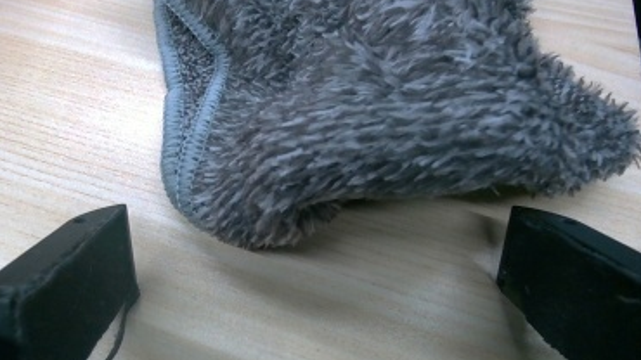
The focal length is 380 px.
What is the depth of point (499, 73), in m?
0.06
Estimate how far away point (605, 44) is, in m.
0.14
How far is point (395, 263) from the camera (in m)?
0.10
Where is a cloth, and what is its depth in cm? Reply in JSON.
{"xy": [401, 106], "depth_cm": 6.7}
